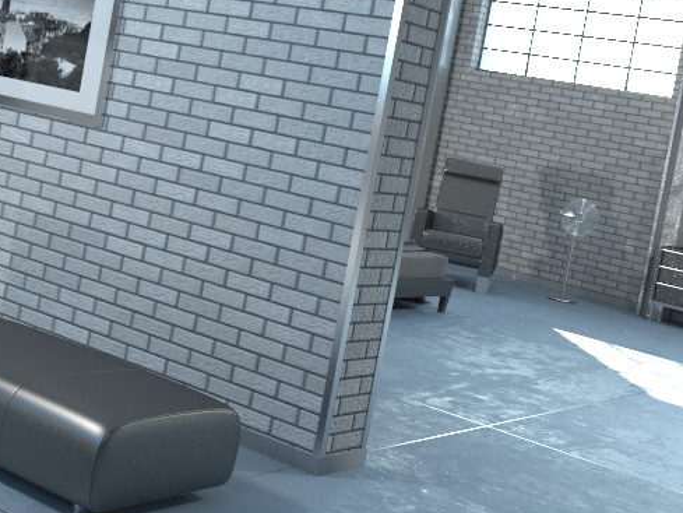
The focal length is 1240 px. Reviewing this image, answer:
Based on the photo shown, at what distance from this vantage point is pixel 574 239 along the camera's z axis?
11.3 m

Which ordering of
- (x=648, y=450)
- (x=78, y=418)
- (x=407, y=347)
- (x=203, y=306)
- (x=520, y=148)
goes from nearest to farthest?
(x=78, y=418)
(x=203, y=306)
(x=648, y=450)
(x=407, y=347)
(x=520, y=148)

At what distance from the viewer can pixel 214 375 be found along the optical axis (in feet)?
16.5

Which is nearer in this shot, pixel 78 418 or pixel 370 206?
pixel 78 418

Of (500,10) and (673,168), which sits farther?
(500,10)

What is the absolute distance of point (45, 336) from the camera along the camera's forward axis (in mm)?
4636

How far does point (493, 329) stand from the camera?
900 centimetres

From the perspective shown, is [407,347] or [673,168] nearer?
[407,347]

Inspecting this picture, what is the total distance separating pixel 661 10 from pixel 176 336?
8022 millimetres

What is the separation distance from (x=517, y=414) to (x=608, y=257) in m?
5.74

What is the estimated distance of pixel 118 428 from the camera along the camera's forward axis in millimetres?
3766

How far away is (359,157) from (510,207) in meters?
7.98

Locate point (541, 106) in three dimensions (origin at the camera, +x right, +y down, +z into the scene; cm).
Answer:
(199, -149, 1223)

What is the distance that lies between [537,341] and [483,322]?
0.56m

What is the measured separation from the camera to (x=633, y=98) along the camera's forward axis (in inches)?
460

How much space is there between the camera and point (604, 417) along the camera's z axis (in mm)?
6699

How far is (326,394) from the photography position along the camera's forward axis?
470cm

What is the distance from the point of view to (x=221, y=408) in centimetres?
415

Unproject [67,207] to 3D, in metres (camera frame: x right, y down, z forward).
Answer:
(-1.23, -0.22, 5.55)

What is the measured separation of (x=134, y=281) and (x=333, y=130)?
1.19m

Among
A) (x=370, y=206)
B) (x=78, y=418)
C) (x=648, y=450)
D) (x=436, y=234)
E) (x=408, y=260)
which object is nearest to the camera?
(x=78, y=418)

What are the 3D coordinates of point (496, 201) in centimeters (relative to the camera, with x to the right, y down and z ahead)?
(143, -51, 1144)

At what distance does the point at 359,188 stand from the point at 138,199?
1147mm
